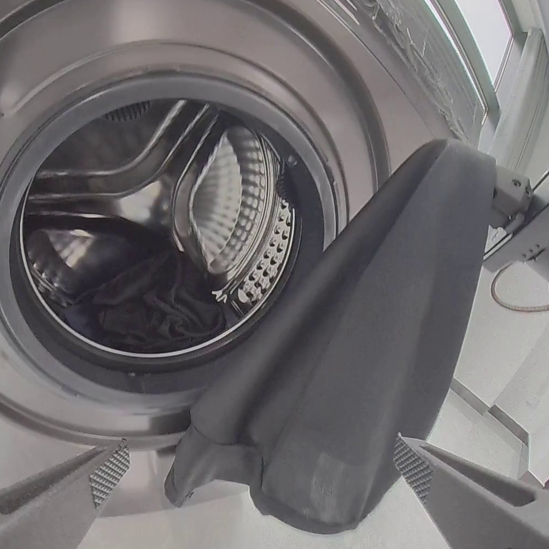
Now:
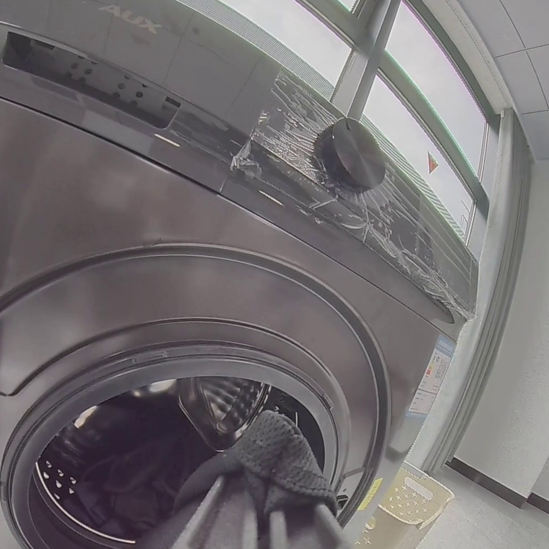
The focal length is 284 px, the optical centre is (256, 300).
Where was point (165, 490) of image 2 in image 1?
[156, 304]
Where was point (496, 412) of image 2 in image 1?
[473, 320]
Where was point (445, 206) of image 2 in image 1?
hidden
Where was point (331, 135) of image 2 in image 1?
out of view
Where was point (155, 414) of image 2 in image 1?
[147, 242]
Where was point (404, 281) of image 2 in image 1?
[412, 78]
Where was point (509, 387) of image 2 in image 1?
[490, 299]
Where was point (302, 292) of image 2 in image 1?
[314, 48]
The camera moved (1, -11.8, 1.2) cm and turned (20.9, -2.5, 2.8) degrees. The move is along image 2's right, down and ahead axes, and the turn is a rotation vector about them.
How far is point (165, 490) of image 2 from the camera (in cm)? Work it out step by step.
In image 1: (156, 304)
Lens distortion: too large to triangulate
Depth ≈ 34.2 cm
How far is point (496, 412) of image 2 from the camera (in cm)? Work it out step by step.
In image 1: (473, 320)
Lens distortion: too large to triangulate
Depth ≈ 165.8 cm
